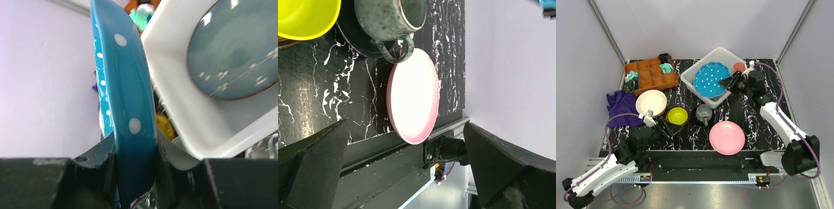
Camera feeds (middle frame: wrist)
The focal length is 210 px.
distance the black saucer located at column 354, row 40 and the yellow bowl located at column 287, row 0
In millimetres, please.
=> 94
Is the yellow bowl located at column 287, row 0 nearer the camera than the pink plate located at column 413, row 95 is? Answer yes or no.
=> Yes.
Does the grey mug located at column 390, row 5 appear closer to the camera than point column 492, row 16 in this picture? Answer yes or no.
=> Yes.
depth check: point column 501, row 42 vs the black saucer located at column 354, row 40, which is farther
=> point column 501, row 42
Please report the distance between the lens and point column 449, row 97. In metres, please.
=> 0.661
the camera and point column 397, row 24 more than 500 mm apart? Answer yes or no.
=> No.
